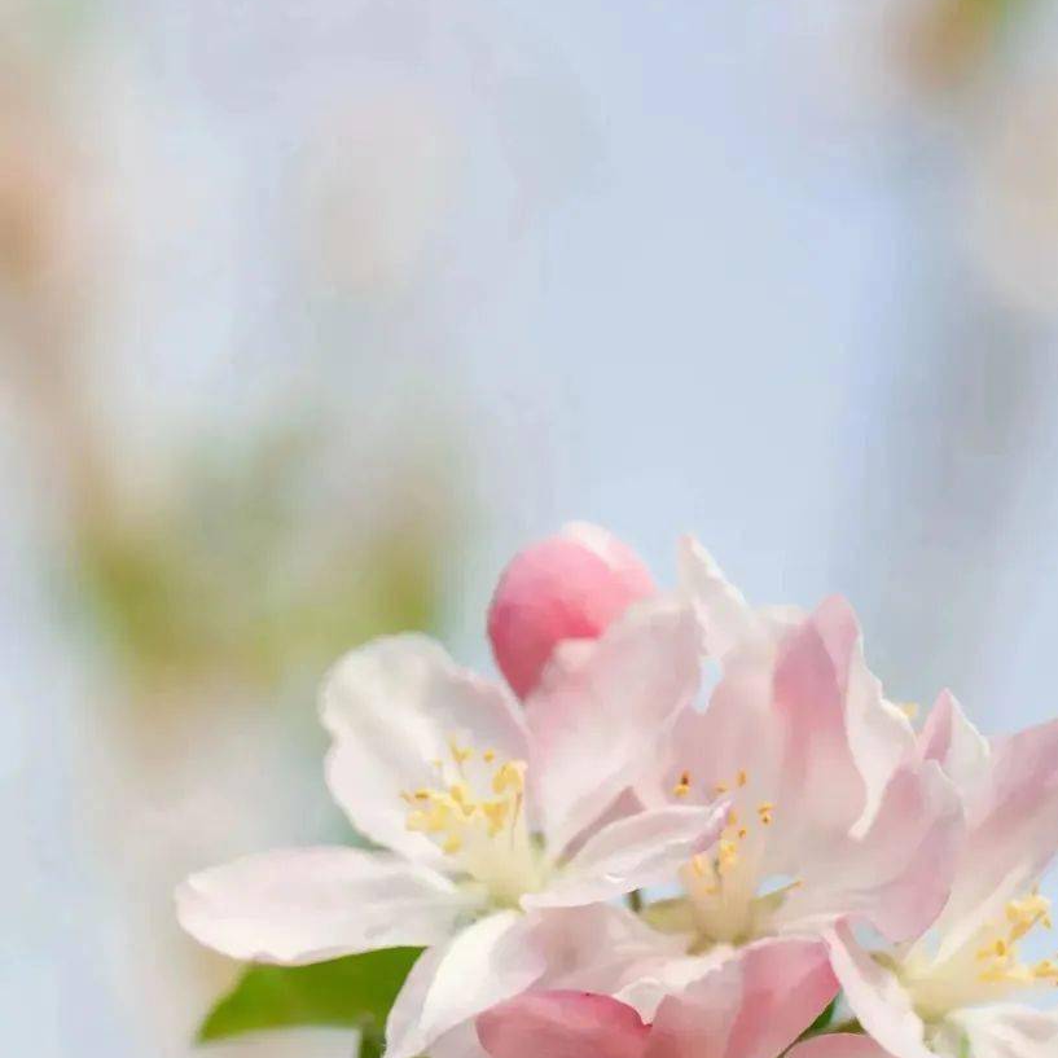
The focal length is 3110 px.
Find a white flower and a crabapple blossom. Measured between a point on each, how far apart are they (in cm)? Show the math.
White flower: pixel (474, 825), depth ≈ 26.0 cm
Crabapple blossom: pixel (1013, 983), depth ≈ 26.2 cm
Offset in the image plane ≈ 4.7 cm
Depth offset = 26.2 - 26.0 = 0.2 cm
Total distance = √(offset in the image plane² + depth offset²) = √(4.7² + 0.2²) = 4.7 cm
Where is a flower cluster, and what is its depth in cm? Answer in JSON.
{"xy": [710, 964], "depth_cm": 22.7}
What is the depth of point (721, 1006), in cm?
22.8
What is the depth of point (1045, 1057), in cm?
25.4
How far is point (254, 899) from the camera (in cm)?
25.0
